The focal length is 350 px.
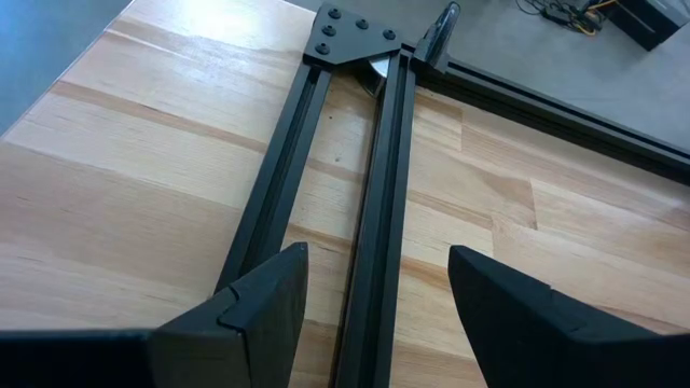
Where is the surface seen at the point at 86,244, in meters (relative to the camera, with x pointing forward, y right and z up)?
(0.137, -0.103, -0.018)

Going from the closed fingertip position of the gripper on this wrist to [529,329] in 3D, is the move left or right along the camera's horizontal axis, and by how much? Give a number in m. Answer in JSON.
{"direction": "right", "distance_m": 0.025}

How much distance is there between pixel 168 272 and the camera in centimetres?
14.0

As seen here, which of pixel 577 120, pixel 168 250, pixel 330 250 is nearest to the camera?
pixel 168 250

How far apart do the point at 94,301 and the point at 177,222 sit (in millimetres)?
41

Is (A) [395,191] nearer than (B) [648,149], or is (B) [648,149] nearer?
(A) [395,191]

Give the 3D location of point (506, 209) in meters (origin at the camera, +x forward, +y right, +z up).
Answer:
(0.205, 0.093, -0.007)

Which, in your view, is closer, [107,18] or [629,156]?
[107,18]

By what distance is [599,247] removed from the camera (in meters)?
0.21

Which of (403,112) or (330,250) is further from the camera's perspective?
(403,112)

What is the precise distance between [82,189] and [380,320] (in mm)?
136

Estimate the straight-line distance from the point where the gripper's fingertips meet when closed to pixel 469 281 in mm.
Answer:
28

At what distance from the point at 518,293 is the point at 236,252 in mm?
100

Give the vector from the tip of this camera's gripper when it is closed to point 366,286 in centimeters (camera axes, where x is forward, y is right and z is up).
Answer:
(3.8, -0.2, -1.8)

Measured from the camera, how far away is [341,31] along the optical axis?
215 millimetres

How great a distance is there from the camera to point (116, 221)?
144 mm

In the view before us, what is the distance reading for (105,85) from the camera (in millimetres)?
173

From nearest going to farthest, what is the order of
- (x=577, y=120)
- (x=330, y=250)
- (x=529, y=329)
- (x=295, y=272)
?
1. (x=529, y=329)
2. (x=295, y=272)
3. (x=330, y=250)
4. (x=577, y=120)

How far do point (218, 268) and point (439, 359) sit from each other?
10.4cm

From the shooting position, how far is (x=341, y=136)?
20.0 cm

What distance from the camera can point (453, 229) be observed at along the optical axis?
189 mm

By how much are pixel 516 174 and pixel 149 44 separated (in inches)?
9.08

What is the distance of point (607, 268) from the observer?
0.20 metres

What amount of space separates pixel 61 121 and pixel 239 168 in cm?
8.1

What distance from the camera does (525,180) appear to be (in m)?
0.22

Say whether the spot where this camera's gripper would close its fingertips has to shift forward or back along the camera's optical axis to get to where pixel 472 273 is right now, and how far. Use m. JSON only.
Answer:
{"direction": "back", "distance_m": 0.019}

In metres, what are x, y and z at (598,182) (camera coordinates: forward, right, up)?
(0.238, 0.173, 0.011)
